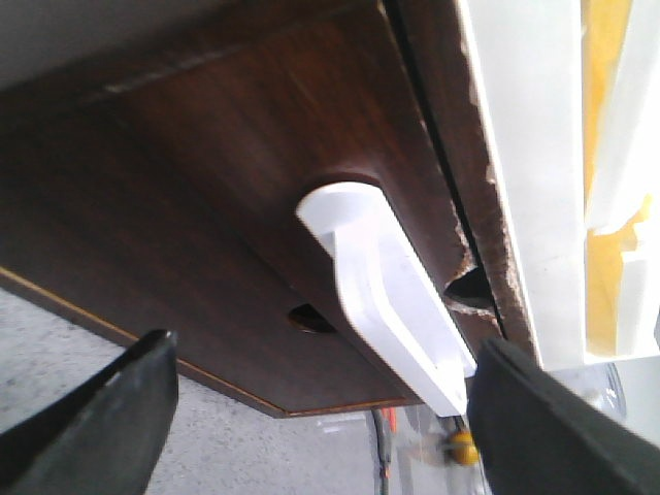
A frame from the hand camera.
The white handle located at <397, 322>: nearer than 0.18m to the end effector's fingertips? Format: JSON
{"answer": true}
